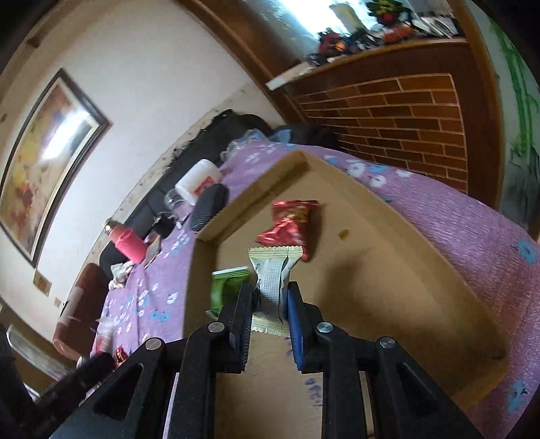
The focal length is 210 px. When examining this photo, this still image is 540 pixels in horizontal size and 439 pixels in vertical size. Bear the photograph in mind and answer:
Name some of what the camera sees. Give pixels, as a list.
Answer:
- framed painting (41, 162)

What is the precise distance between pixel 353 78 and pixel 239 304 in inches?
34.88

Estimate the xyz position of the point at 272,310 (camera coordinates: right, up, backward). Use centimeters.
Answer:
(0.3, -4.4, -11.2)

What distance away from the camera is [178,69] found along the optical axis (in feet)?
4.007

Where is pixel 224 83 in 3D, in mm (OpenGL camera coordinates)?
(-359, 1286, -1421)

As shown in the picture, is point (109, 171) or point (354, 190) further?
point (109, 171)

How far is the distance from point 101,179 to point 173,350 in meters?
1.974

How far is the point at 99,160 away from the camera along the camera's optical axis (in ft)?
4.186

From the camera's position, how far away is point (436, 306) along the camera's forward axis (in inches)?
3.65

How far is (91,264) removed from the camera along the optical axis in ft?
4.953

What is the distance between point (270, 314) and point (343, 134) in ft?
3.619

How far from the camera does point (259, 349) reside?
15.8 centimetres

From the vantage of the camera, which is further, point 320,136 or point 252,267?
point 320,136

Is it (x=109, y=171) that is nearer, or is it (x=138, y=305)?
(x=138, y=305)

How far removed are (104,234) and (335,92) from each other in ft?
6.925

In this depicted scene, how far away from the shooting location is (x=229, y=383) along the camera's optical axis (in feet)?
0.490

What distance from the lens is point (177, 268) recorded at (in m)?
0.376

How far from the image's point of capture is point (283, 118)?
149.0 cm
